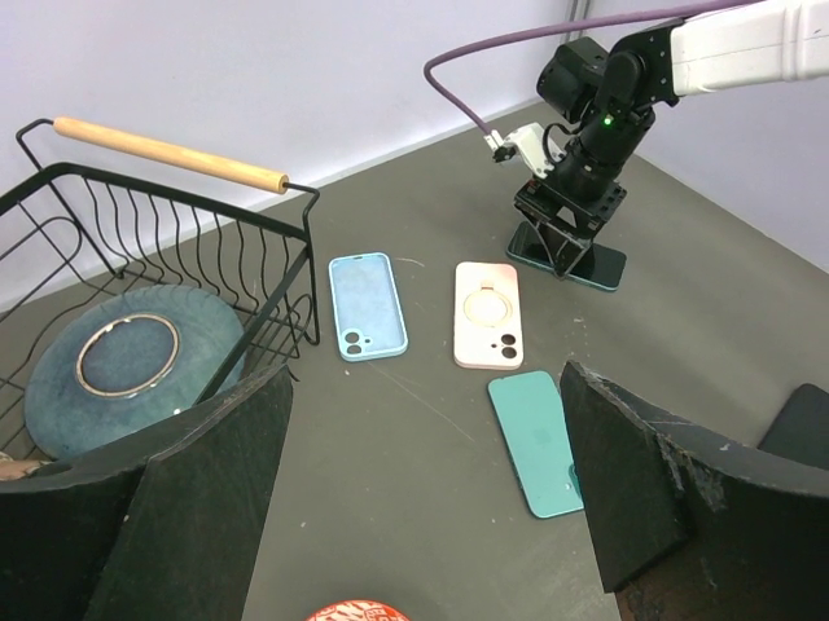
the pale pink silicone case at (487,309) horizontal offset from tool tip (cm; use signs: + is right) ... 7.3
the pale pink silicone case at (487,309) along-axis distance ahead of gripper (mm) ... 301
